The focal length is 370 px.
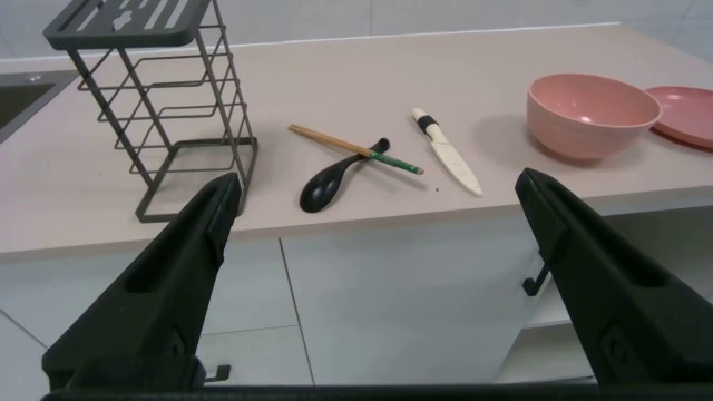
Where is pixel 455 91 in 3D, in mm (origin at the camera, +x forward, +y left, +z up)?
(641, -177, 201)

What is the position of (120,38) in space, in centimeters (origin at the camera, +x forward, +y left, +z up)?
(29.2, 18.7, 13.5)

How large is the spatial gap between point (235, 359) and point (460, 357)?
43.3 centimetres

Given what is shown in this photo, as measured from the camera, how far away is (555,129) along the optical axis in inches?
17.44

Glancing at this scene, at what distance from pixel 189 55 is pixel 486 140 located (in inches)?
26.36

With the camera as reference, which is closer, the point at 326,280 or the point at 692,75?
the point at 326,280

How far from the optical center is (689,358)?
0.063 m

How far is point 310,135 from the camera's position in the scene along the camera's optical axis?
0.533 meters

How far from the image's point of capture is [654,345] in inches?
2.74

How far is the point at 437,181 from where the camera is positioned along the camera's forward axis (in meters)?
0.455

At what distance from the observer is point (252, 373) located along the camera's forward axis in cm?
67.7

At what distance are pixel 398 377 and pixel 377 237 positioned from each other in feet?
1.500

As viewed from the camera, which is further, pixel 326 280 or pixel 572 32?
pixel 572 32

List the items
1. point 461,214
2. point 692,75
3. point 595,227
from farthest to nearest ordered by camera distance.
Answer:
point 692,75 → point 461,214 → point 595,227

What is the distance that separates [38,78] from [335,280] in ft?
2.473

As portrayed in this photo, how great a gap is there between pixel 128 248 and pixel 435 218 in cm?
34.6

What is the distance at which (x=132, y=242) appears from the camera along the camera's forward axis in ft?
1.318

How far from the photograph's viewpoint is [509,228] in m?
0.464

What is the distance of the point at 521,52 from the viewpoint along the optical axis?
30.72 inches

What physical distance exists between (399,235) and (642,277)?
36.5 cm

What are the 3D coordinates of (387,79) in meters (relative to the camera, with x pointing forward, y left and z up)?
(0.684, -0.061, 0.237)

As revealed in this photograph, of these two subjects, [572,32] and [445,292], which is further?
[572,32]

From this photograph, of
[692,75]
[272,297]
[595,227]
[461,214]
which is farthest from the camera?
[692,75]
